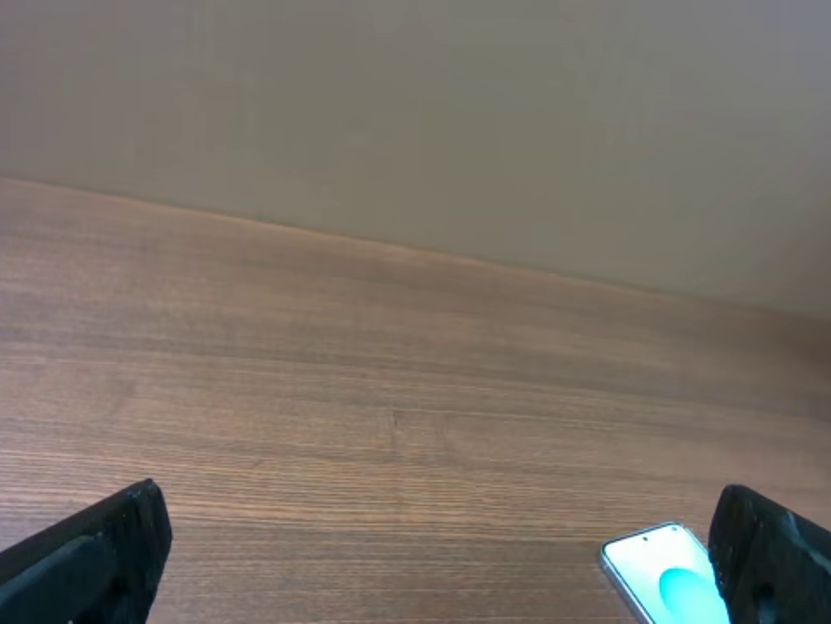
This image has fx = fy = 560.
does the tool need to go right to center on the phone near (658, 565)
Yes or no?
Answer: Yes.
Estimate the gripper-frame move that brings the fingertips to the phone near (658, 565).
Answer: Right 0.121 m, down 0.200 m, forward 0.155 m.
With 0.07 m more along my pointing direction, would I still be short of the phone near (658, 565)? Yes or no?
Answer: Yes.
